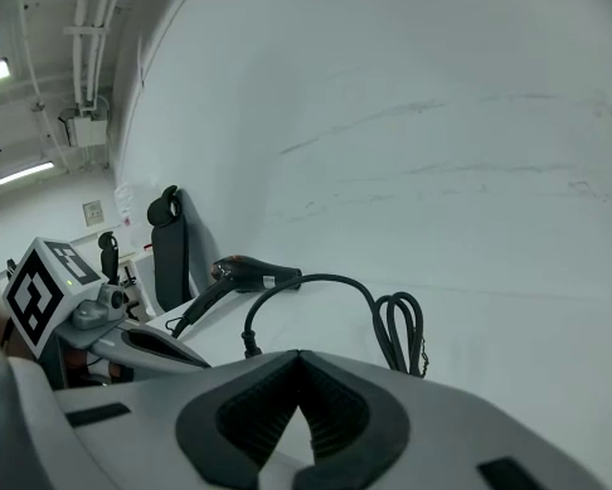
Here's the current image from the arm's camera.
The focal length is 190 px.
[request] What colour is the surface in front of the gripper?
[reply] White
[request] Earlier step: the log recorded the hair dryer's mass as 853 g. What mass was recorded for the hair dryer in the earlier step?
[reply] 853 g
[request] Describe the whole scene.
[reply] A dark hair dryer with a looped black cord lies on a white surface beside a pale wall with grey scuff marks. A grey gripper with black fingers is in the foreground, and a cube with black and white markers is on the left. Black chair backs, ceiling pipes and lights can be seen in the background.
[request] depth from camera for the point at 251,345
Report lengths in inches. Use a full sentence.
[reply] Seen from the camera, the point at 251,345 lies at a depth of 6.3 inches.
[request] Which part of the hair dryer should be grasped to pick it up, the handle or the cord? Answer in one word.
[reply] Handle
